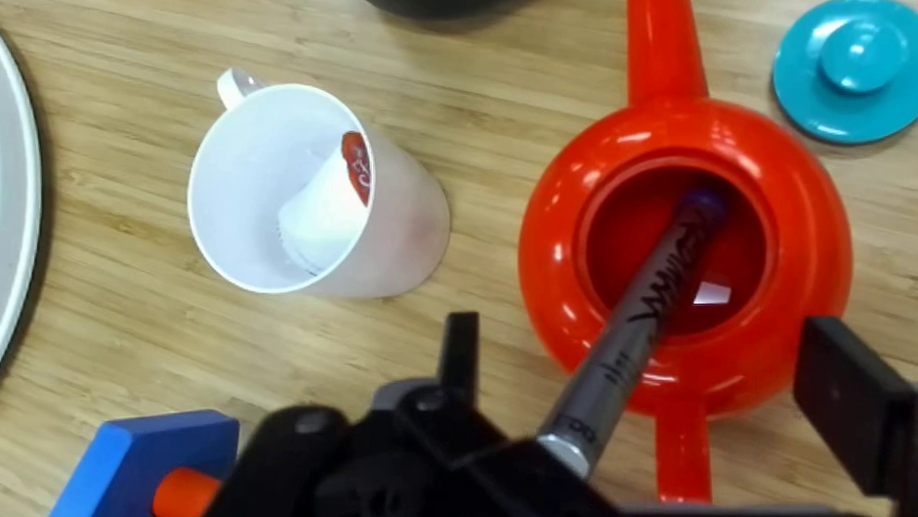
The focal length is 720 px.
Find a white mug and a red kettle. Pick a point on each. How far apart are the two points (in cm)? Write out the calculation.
White mug: at (399, 234), depth ≈ 26.1 cm
Red kettle: at (811, 227), depth ≈ 19.9 cm
Gap in the image plane ≈ 12.4 cm
Depth gap = 26.1 - 19.9 = 6.2 cm
Straight-line distance = √(gap in the image plane² + depth gap²) = √(12.4² + 6.2²) = 13.9 cm
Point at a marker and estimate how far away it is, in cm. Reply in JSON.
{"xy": [629, 336], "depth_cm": 18.0}
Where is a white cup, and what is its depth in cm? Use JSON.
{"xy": [321, 218], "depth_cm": 27.2}
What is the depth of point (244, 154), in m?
0.265
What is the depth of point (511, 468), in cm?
9.4
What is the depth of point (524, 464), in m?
0.095
